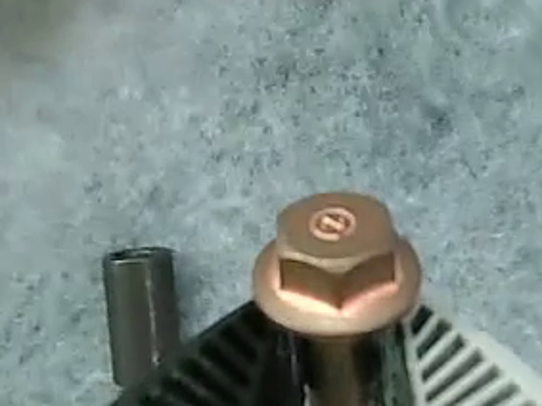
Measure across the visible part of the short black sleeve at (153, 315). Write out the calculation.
Actual span ~ 1.8 cm
Endpoints: (108, 319), (179, 313)
Apparent span = sqrt((179 - 108)**2 + (319 - 313)**2) = 71 px
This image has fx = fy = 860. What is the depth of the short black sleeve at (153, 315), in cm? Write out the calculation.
Depth = focal length * actual span / apparent span = 860 * 1.8 / 71 = 21.8 cm
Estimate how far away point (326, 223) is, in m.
0.115
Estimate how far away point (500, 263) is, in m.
0.220
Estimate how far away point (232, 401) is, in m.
0.105
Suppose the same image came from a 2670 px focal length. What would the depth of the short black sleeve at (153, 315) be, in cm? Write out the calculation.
Depth = focal length * actual span / apparent span = 2670 * 1.8 / 71 = 67.7 cm
